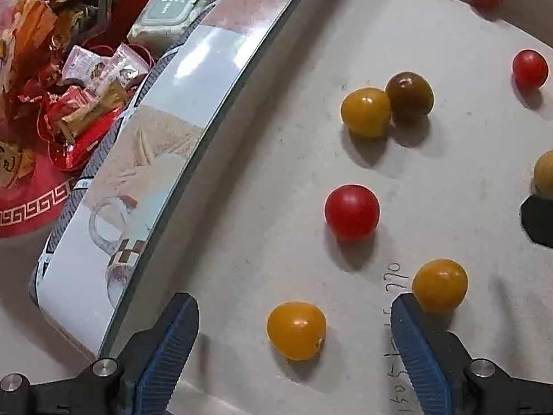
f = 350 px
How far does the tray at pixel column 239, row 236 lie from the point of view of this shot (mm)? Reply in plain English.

It's 145mm away.

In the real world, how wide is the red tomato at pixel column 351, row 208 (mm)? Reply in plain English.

It's about 21mm across.

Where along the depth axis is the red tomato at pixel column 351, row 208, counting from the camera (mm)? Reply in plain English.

The camera is 127mm from the red tomato at pixel column 351, row 208.

